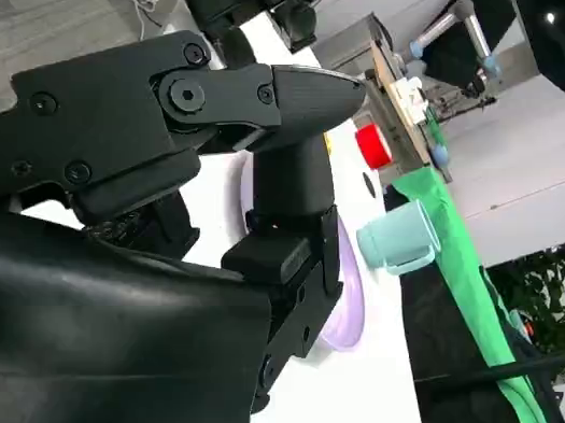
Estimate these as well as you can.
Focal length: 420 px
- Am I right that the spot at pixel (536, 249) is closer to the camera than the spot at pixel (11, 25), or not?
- No.
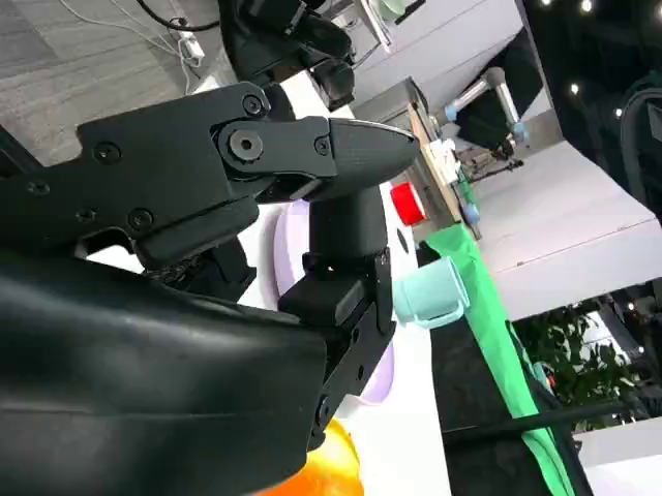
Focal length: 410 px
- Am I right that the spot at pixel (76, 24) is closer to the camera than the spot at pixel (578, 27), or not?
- Yes.
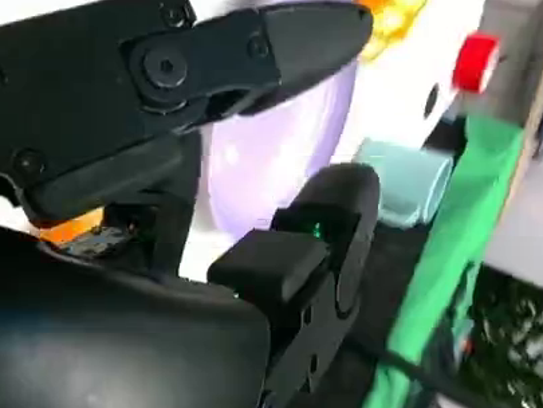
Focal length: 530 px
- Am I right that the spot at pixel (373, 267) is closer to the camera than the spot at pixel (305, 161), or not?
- No.
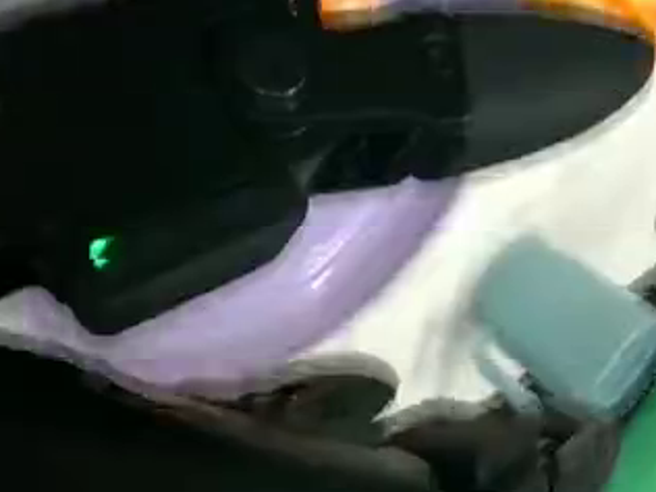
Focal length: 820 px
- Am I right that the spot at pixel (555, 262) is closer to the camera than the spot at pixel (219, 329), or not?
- No.
